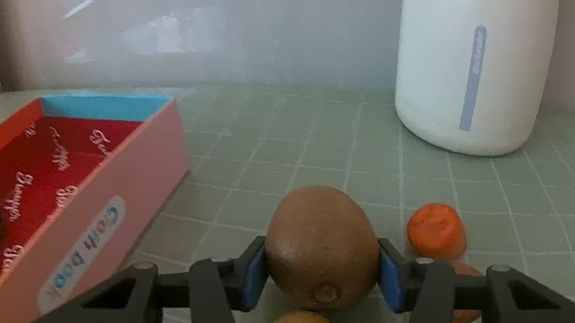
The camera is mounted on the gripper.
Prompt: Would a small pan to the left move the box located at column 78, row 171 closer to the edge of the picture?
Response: no

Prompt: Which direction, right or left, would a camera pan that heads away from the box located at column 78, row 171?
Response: right

